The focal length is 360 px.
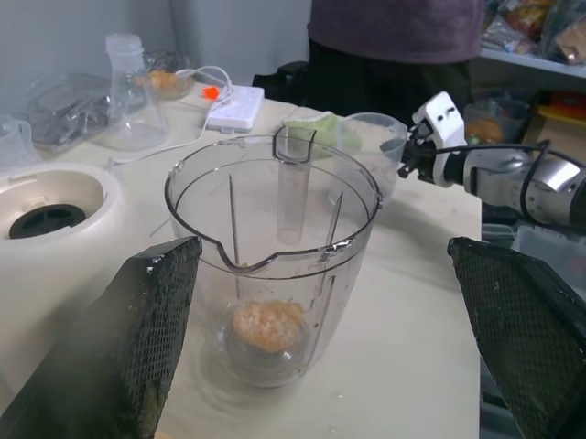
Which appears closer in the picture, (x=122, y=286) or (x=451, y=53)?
(x=122, y=286)

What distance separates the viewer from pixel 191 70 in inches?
31.46

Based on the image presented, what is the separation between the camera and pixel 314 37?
2.671 feet

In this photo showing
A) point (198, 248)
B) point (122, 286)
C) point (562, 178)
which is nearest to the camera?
point (122, 286)

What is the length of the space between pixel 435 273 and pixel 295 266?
292 millimetres

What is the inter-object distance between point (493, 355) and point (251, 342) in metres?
0.181

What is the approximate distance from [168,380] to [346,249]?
0.126m

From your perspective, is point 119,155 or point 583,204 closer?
point 583,204

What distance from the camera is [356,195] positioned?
238 millimetres

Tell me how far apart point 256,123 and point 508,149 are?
17.85 inches

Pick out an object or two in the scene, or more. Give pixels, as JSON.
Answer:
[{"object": "person", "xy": [394, 45]}]

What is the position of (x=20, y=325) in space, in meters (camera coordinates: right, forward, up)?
(-0.175, 0.231, -0.067)

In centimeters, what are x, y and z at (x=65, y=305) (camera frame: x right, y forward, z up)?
(-14.7, 23.3, -5.5)

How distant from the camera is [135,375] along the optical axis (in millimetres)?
61

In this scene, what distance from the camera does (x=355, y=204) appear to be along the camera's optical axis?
239 mm

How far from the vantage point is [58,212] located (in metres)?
0.261

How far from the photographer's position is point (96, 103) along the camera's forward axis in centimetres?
59.3

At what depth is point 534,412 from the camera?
2.62 inches
